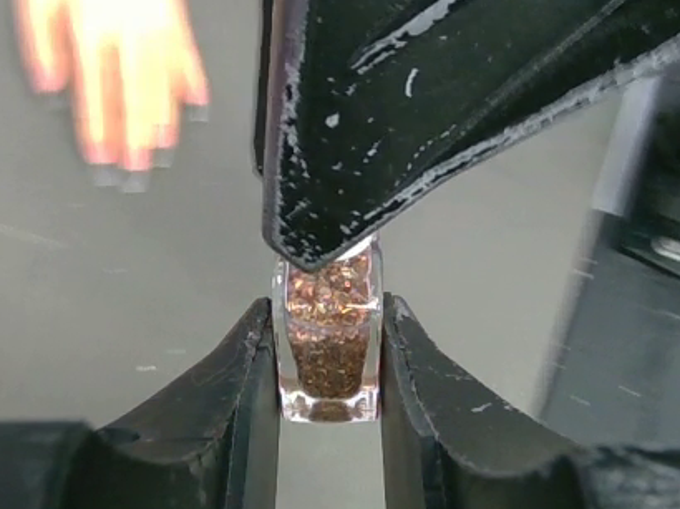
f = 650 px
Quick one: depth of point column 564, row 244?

About 40.1 cm from the camera.

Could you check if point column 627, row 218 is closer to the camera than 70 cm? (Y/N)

Y

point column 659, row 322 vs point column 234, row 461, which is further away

Point column 659, row 322 is the farther one.

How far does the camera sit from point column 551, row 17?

Around 8.7 cm.

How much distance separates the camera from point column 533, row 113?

Looks like 9.5 cm.

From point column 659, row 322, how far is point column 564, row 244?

I'd say 7.1 cm.

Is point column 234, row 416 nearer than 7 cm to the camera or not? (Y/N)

N

